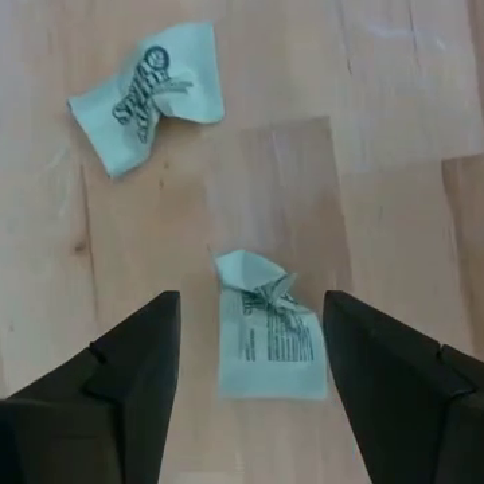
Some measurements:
Should the end effector go left or right so it's aligned with the pale green Stevia packet at (164, 85)?
left
I want to know how far the paper at (272, 342) is from the camera.
143 mm
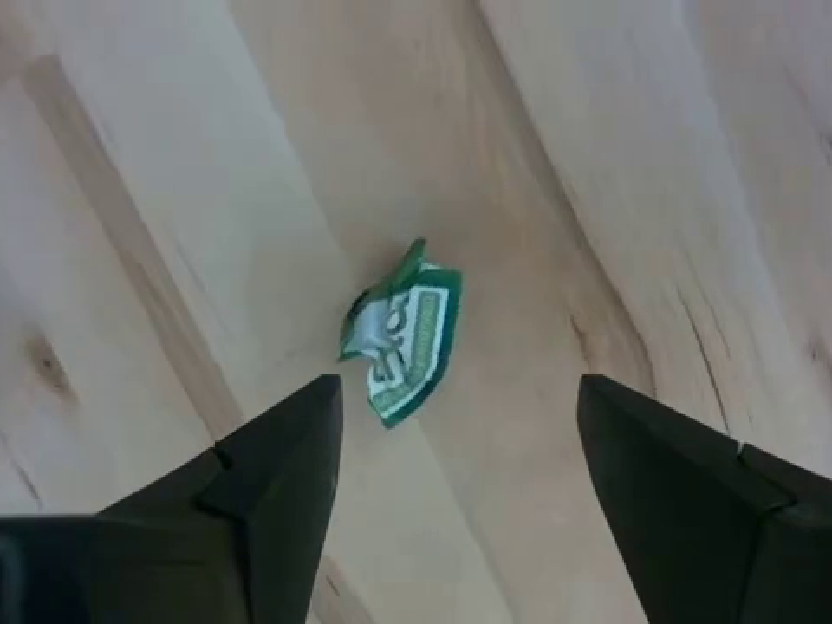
Should the end effector go left or right so it's aligned with the green packet?
left
I want to know how far the green packet is from the camera.
124 mm
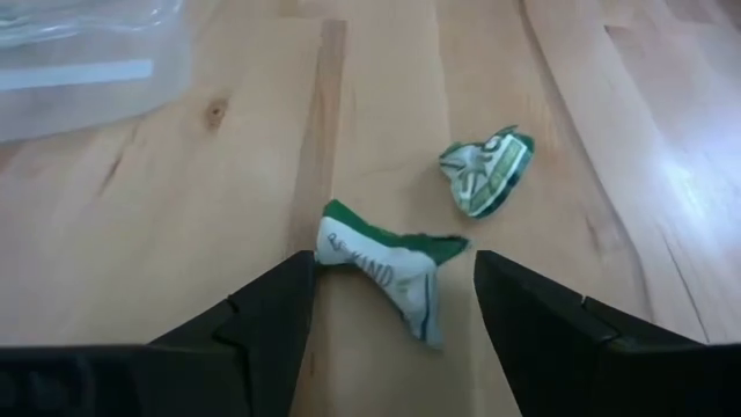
Should the end effector go left or right so it's aligned with the green packet at (484, 166)?
right
I want to know how far the green packet at (484, 166) is from the camera.
126 mm
